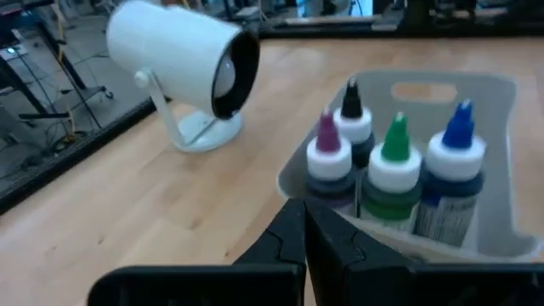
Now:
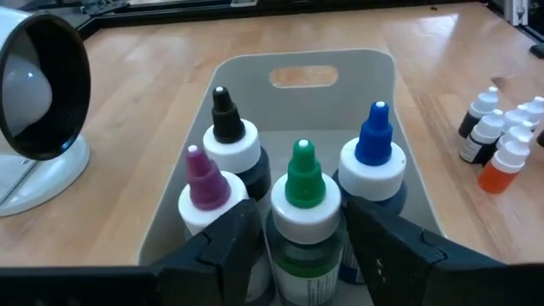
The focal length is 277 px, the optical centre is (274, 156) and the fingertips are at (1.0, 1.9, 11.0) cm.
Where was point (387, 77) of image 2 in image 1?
[506, 100]
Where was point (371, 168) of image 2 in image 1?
[450, 152]
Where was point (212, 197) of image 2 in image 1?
[330, 148]
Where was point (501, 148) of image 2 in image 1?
out of view
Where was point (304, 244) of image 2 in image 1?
[386, 191]
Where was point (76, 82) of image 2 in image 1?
[248, 74]
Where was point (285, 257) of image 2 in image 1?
[370, 199]
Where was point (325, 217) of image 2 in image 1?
[404, 170]
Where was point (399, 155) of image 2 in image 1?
[478, 148]
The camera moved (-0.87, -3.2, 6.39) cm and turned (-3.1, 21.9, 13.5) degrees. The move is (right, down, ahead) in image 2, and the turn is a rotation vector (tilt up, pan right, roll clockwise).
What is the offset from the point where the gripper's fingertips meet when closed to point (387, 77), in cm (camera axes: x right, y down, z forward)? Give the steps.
Match in image 1: (506, 100)
Lens distortion: small
With the camera's turn undone = (506, 100) rotated by (3.1, -21.9, -13.5) degrees = (351, 64)
Shift in x = 351 - 387 = -36 px
Pixels from centre = 351 - 274 = 77 px
Depth = (focal length · move right - pixels from centre · move ahead) / shift = (277 · (-0.87) - 77 · 6.39) / (-36) = (-240.99 - 492.03) / (-36) = -733.02 / (-36) = 20.4 cm
Right of the camera = (x - centre x) · depth / focal length = (387 - 274) · 20.4 / 277 = 8.3 cm
Down from the camera = (y - centre y) · depth / focal length = (77 - 156) · 20.4 / 277 = -5.8 cm
Offset = (right, down, depth) - fingertips = (8.3, -5.8, 20.4) - (1.0, 1.9, 11.0) = (7.3, -7.7, 9.4) cm
Between the fingers? no
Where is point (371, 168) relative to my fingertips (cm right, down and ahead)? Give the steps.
Match in image 1: (450, 152)
Lens distortion: small
With the camera's turn undone = (450, 152) rotated by (3.1, -21.9, -13.5) degrees = (320, 115)
Shift in y = 115 - 168 = -53 px
Pixels from centre = 115 - 156 = -41 px
Depth = (focal length · move down - pixels from centre · move ahead) / shift = (277 · (-3.2) - (-41) · 6.39) / (-53) = (-886.4 - (-261.99)) / (-53) = -624.41 / (-53) = 11.8 cm
Right of the camera = (x - centre x) · depth / focal length = (371 - 274) · 11.8 / 277 = 4.1 cm
Down from the camera = (y - centre y) · depth / focal length = (168 - 156) · 11.8 / 277 = 0.5 cm
Offset = (right, down, depth) - fingertips = (4.1, 0.5, 11.8) - (1.0, 1.9, 11.0) = (3.1, -1.4, 0.8) cm
Between the fingers? maybe
